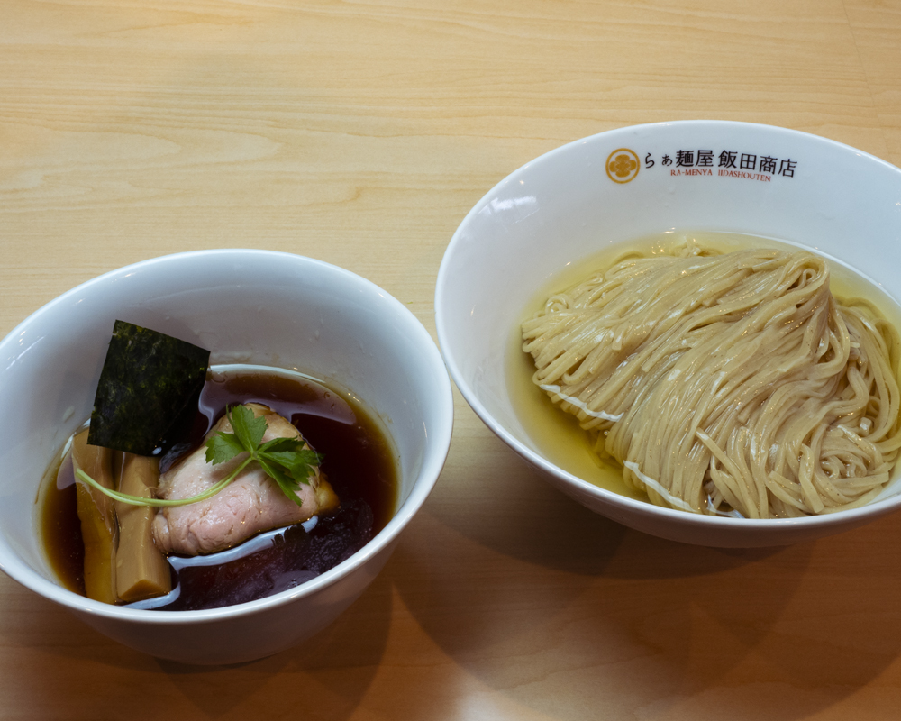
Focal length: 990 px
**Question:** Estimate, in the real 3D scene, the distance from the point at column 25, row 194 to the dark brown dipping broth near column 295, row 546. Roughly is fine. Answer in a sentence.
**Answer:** The straight-line distance between the point at column 25, row 194 and the dark brown dipping broth near column 295, row 546 is 10 inches.

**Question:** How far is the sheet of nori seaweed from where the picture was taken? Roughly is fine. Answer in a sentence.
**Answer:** The photo places the sheet of nori seaweed at a depth of 14 inches.

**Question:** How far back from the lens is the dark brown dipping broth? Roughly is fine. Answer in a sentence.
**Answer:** The estimated depth of the dark brown dipping broth from the camera is 14 inches.

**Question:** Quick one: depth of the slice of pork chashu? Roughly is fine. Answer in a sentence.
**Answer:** The camera depth at the slice of pork chashu is 14 inches.

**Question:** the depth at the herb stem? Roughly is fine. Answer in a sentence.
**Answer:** The photo places the herb stem at a depth of 13 inches.

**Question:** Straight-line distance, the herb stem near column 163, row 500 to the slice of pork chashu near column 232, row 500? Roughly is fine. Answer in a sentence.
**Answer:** The distance separating the herb stem near column 163, row 500 and the slice of pork chashu near column 232, row 500 is roughly 1 inch.

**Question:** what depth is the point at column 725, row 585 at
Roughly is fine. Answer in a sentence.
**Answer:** The distance between the lens and the point at column 725, row 585 is 15 inches.

